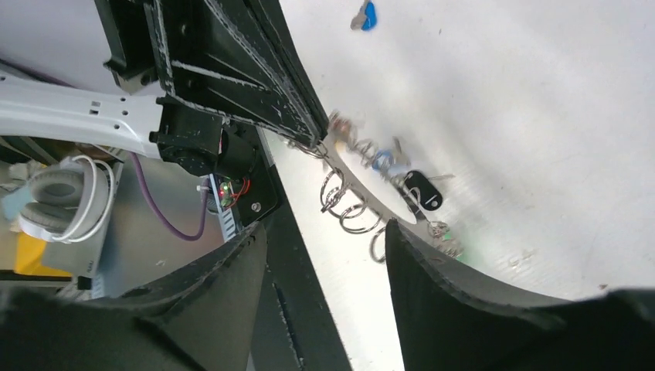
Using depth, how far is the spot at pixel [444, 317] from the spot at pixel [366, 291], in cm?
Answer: roughly 29.1 cm
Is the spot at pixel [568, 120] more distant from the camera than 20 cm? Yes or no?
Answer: yes
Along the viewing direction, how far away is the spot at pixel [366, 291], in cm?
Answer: roughly 35.1 cm
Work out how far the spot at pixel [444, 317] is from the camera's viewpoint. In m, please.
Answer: roughly 0.073 m
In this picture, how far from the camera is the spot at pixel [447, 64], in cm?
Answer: roughly 37.4 cm
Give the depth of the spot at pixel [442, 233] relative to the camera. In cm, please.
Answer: roughly 32.3 cm
